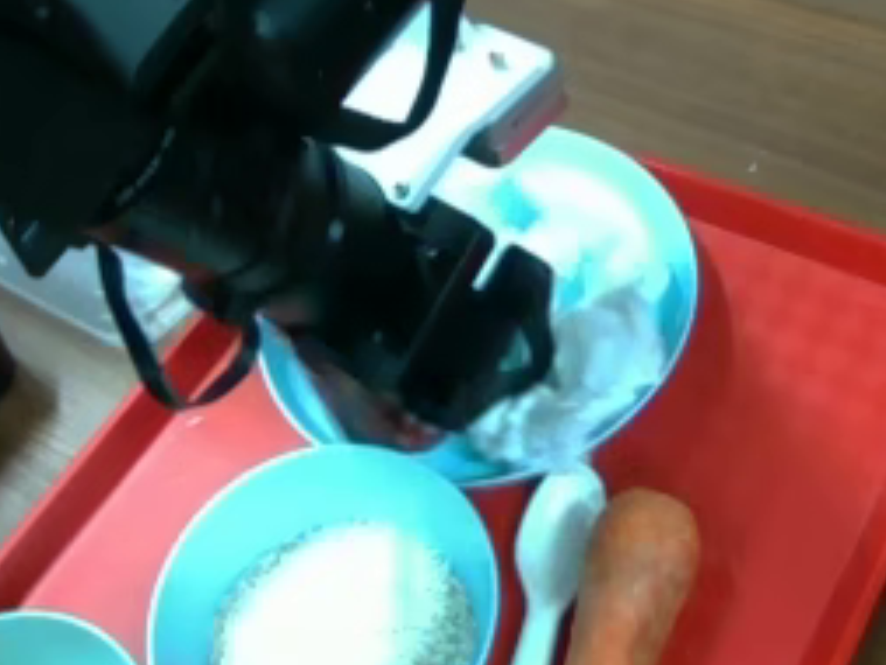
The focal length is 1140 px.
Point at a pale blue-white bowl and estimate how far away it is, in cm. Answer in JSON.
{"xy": [323, 488], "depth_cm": 41.1}
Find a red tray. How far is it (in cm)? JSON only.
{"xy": [789, 435], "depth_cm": 43.3}
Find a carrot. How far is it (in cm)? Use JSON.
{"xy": [642, 561], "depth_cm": 37.4}
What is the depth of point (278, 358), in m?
0.461
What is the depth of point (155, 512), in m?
0.459
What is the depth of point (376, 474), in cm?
40.5
